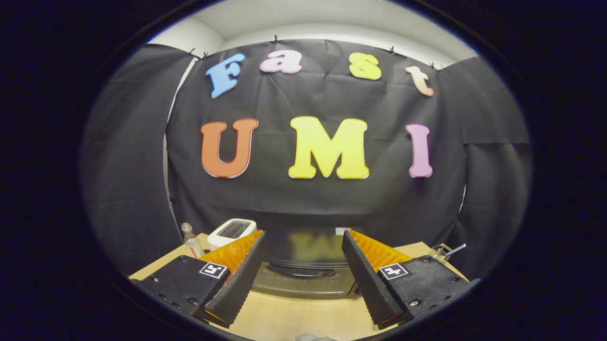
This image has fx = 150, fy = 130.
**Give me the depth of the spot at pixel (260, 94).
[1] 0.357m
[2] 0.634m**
2

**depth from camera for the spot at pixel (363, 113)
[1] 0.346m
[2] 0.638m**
2

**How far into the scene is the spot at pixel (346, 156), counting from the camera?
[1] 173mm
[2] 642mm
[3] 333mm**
2

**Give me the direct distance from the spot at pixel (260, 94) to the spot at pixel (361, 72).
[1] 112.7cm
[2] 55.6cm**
2

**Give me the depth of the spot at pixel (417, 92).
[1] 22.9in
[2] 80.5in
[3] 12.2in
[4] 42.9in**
1

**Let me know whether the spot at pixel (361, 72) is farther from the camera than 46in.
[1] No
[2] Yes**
1

